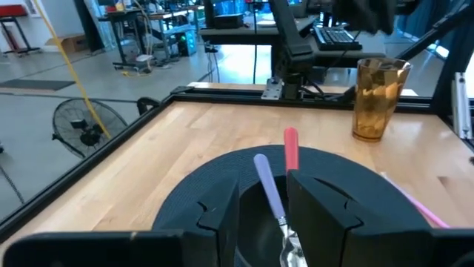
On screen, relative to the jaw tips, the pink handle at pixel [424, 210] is lower.
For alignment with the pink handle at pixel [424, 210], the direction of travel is right.
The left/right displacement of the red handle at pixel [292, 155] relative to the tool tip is 6 cm right.
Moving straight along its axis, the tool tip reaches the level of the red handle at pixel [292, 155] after 19 cm.
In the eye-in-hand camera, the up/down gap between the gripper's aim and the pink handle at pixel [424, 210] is 16 cm down.
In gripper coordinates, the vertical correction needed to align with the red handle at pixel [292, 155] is 8 cm down.
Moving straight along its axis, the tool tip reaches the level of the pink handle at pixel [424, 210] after 19 cm.
